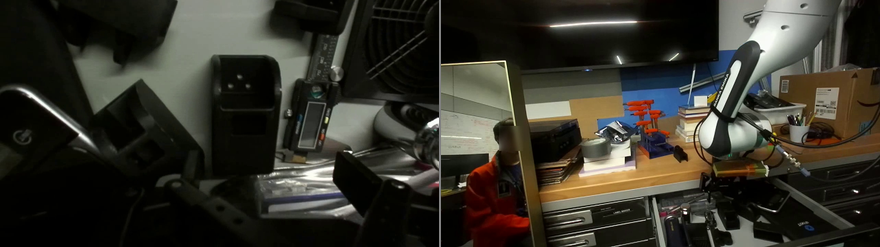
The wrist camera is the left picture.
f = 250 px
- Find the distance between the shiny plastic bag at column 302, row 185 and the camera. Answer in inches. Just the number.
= 8.5
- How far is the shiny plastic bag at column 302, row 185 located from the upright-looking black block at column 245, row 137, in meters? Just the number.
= 0.081
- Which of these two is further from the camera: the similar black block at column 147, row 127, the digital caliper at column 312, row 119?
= digital caliper
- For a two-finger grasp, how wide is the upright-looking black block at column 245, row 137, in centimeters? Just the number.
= 4.6
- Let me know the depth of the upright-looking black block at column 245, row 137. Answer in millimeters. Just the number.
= 171
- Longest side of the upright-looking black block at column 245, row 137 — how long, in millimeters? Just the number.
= 88
